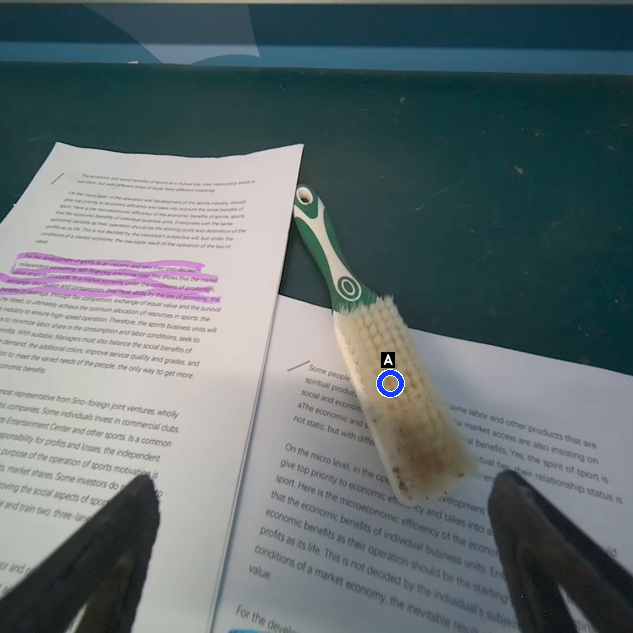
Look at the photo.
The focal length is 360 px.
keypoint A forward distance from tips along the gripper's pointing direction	6.3 centimeters.
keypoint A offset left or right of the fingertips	3.1 centimeters to the right.
